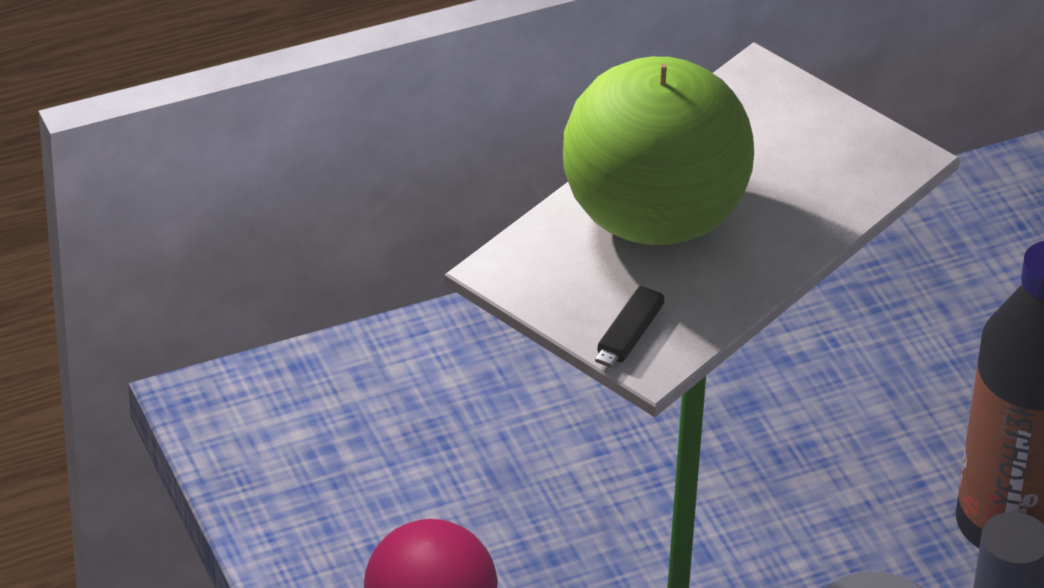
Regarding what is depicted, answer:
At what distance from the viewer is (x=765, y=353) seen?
83.27 inches

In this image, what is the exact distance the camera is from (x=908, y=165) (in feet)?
5.755

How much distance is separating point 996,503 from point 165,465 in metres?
0.436

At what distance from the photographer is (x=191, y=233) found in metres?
2.151

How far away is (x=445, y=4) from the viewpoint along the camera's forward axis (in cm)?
339.6

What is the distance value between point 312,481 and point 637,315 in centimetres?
41.1

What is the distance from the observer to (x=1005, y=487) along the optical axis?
1.976 m

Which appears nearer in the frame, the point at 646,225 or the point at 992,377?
the point at 646,225

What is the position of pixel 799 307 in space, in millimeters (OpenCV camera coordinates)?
(152, 8, 2142)

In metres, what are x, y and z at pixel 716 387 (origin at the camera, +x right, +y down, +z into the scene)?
(0.104, 0.050, 2.095)

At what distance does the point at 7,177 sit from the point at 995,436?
1.436 meters

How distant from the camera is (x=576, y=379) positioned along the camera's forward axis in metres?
2.097

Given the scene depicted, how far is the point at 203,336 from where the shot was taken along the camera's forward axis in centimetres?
220.8

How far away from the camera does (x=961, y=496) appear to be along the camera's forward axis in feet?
6.602

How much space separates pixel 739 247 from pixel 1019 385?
0.270 metres

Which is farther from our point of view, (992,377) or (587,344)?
(992,377)
